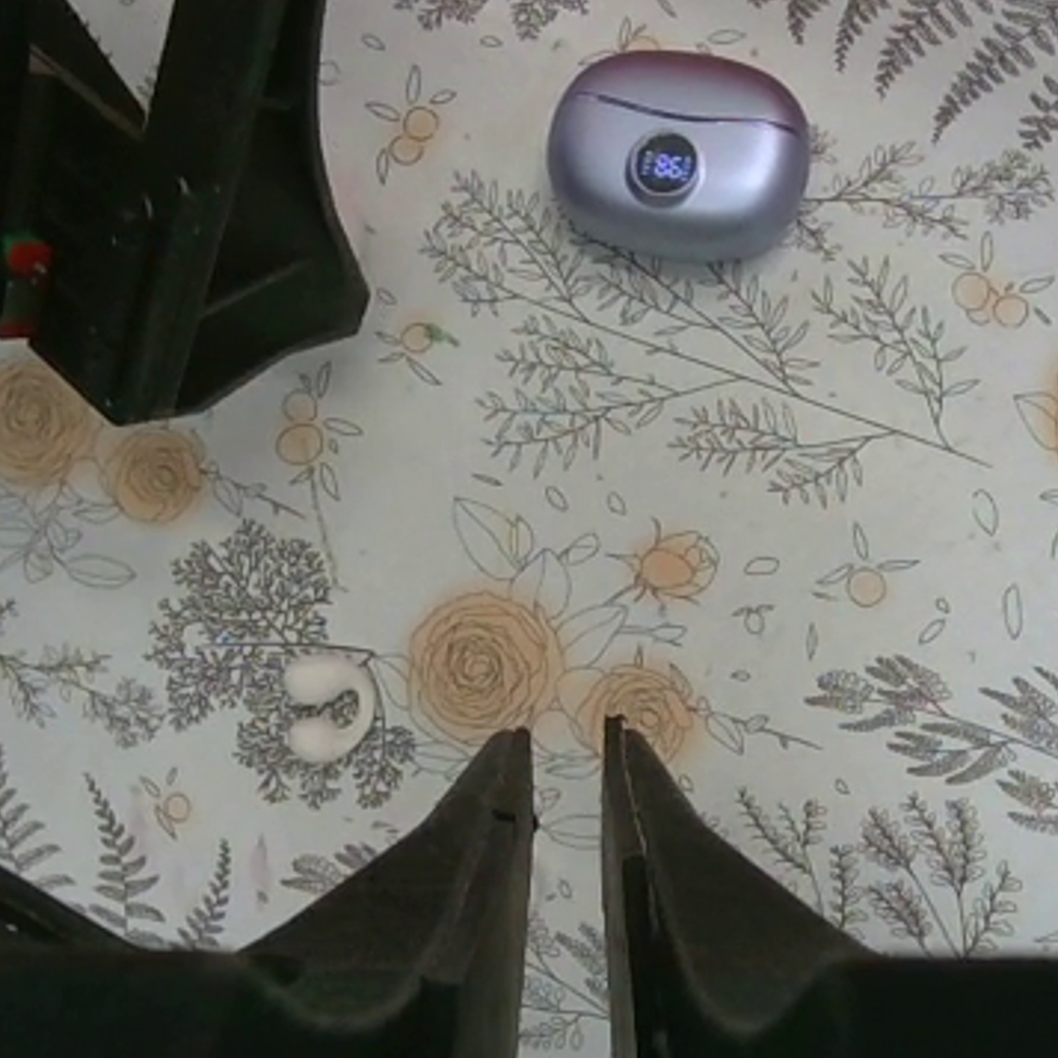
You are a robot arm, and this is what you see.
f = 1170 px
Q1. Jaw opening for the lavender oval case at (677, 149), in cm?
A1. 6.2

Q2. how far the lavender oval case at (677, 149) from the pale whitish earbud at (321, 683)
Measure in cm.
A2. 15.6

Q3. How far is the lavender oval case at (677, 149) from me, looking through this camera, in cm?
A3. 27.0

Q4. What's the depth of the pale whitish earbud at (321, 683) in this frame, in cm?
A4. 29.6

